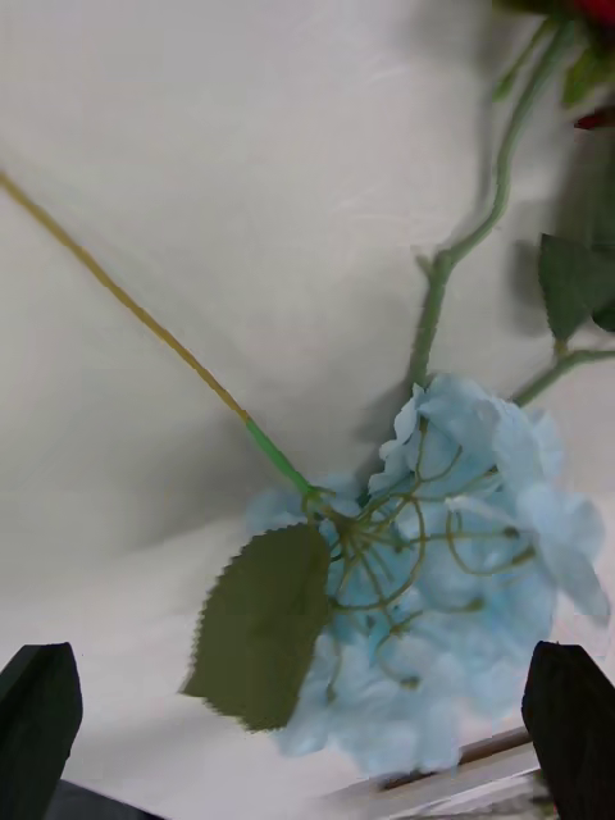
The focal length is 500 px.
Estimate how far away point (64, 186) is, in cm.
15.5
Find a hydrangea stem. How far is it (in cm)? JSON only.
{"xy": [445, 263], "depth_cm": 19.8}
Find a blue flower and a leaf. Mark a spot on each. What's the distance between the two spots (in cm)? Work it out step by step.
Blue flower: at (467, 540), depth: about 19.8 cm
Leaf: at (573, 283), depth: about 19.3 cm
Difference in the image plane: about 10.8 cm
Depth difference = 19.8 - 19.3 = 0.5 cm
Straight-line distance = sqrt(difference in the image plane^2 + depth difference^2) = sqrt(10.8^2 + 0.5^2) = 10.8 cm
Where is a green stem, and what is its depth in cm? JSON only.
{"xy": [573, 360], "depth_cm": 24.3}
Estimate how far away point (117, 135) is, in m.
0.150
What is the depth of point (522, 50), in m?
0.157
